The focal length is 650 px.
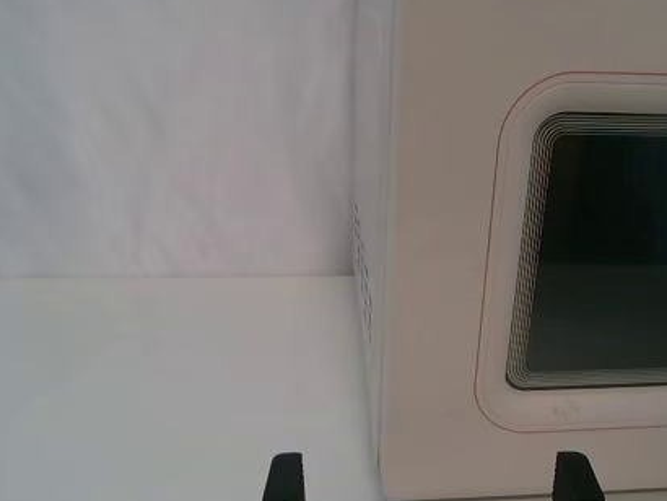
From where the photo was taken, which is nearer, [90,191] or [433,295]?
[433,295]

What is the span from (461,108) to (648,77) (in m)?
0.07

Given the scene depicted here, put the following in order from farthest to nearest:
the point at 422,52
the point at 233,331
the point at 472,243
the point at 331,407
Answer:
1. the point at 233,331
2. the point at 331,407
3. the point at 472,243
4. the point at 422,52

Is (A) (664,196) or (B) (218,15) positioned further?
(B) (218,15)

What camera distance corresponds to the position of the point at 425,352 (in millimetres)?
269

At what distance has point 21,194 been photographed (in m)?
0.56

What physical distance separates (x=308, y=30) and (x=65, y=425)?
32.6cm

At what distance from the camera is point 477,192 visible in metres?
0.24

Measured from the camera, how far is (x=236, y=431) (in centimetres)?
38.3

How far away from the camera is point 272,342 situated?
0.48m

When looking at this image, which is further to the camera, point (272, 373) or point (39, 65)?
point (39, 65)

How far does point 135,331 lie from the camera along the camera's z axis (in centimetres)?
49.8

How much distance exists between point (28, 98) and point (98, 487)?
327mm

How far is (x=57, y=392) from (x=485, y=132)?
0.33 metres

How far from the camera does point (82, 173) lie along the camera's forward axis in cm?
55.3

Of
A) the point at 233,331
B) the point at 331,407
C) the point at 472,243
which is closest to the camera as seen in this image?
the point at 472,243

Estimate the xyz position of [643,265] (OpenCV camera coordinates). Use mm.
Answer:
(132, 7, 264)

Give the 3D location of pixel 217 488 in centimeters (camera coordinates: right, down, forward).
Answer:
(-5.9, 12.3, 33.9)

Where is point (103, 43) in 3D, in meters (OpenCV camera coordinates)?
(-0.175, -0.159, 0.511)

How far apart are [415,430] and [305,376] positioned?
0.16 m

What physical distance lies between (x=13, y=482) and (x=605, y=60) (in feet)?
1.14

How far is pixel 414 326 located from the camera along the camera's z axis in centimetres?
26.3

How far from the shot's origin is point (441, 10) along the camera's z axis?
0.705 feet
